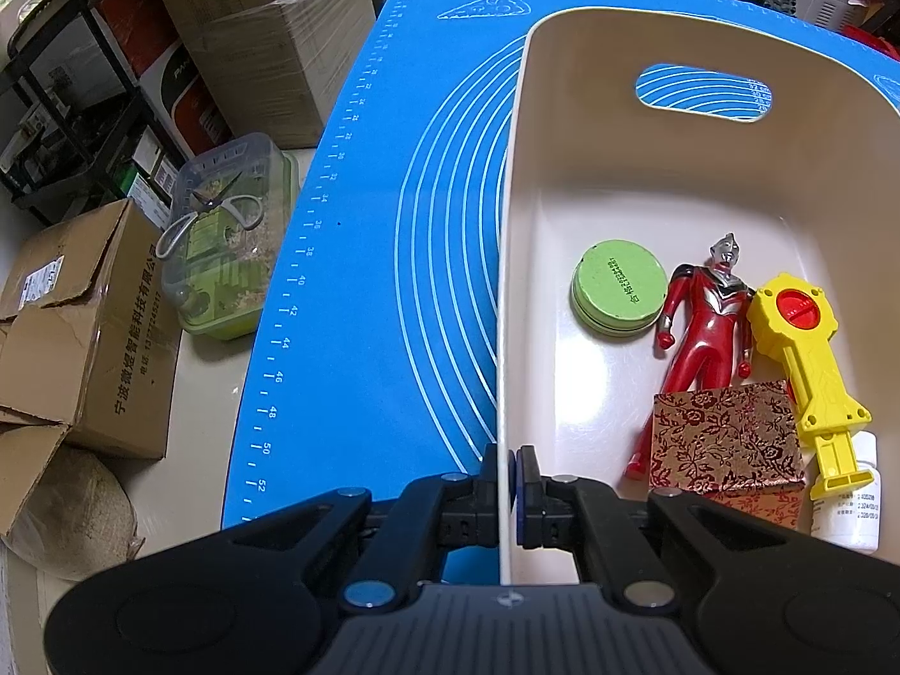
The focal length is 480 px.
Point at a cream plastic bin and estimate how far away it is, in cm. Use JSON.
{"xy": [830, 180], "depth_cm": 22.8}
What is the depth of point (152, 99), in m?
0.617
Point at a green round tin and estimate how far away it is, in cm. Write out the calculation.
Location: (618, 292)
Endpoints: (571, 278), (664, 299)
Size in pixels = sqrt((664 - 571)^2 + (299 - 278)^2) = 95 px
Real size ≈ 4.8 cm
Distance = focal length * real size / size in pixels = 480 * 4.8 / 95 = 24.3 cm
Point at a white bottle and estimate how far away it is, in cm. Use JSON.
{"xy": [849, 513], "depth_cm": 17.5}
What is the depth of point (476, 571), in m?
0.191
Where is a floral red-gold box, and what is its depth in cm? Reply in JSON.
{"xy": [728, 442], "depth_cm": 18.0}
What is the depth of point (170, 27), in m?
0.570
